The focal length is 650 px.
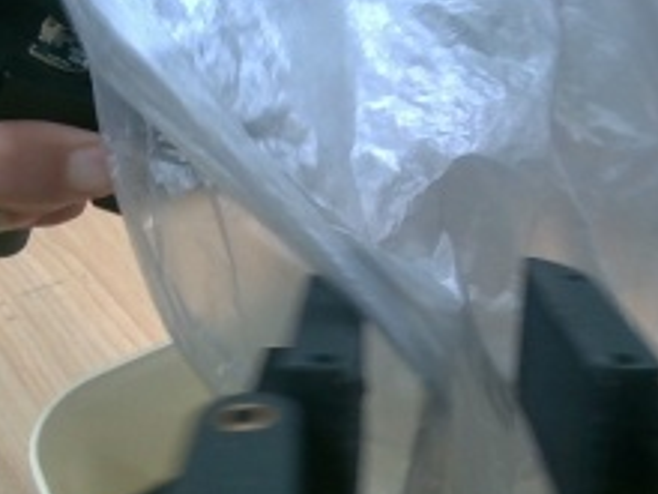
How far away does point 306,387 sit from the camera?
0.075m

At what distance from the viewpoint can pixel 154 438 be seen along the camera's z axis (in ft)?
0.714

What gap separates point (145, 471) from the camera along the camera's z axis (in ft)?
0.725

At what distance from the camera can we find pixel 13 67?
17.5 cm

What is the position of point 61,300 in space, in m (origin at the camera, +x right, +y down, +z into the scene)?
(-0.174, 0.036, 0.440)

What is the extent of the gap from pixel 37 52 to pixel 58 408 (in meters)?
0.096

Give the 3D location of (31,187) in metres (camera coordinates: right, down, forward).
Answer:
(-0.078, -0.016, 0.179)

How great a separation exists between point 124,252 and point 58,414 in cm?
31.5

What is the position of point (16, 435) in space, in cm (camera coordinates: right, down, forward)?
(-16.2, 9.9, 35.0)

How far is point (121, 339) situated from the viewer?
1.357ft

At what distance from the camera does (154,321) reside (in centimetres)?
42.9

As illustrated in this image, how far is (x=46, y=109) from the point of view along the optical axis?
0.180m

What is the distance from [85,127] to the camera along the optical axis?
185 millimetres

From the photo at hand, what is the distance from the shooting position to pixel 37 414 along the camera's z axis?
0.361 m
